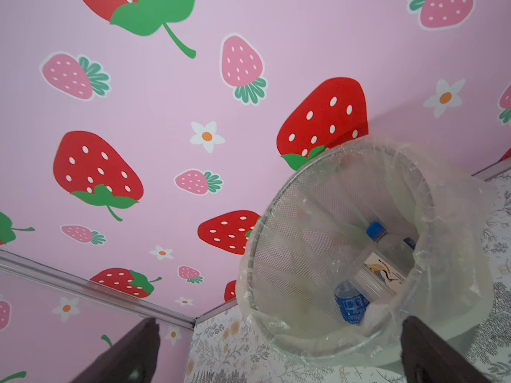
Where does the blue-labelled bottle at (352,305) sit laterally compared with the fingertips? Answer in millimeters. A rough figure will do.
In the left-right direction, the blue-labelled bottle at (352,305) is displaced from the claw by 131 mm to the right.
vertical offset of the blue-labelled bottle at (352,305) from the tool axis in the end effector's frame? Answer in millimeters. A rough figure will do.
The gripper's vertical error to the blue-labelled bottle at (352,305), expressed in its own frame, is 281 mm down.
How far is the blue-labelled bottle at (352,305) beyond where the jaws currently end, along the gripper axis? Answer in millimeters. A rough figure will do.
To be level with the blue-labelled bottle at (352,305), the gripper must still advance 246 mm.
